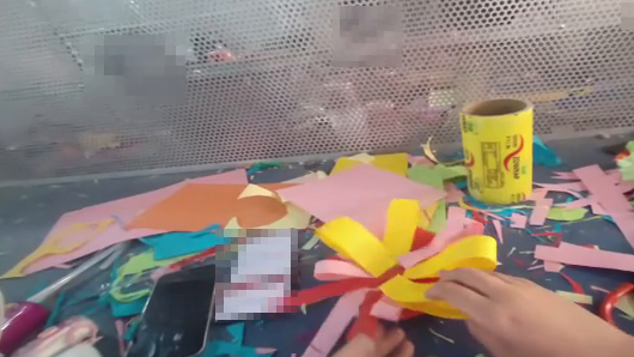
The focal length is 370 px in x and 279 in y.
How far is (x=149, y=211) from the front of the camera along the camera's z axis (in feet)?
2.269

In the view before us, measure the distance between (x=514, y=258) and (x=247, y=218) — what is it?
381mm

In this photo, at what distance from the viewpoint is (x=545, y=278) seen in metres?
0.345

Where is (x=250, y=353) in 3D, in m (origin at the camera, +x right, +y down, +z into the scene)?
(-0.057, 0.208, 0.356)

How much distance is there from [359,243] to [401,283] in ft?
0.243

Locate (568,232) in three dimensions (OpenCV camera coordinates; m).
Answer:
(0.292, 0.084, 0.397)

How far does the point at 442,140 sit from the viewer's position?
752mm

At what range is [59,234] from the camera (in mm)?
701

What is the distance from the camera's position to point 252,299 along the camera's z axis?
0.414 metres

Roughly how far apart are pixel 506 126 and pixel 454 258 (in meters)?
0.212

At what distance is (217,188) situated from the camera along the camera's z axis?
72.5cm

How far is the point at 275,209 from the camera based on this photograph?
0.594m

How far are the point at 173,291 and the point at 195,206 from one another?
23.9cm

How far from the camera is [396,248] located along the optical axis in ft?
1.299

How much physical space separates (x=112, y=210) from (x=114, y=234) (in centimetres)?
11.7

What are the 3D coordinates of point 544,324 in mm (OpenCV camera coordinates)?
(139, 119, 212)

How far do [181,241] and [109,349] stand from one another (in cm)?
19.3

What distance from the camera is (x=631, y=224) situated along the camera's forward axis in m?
0.378
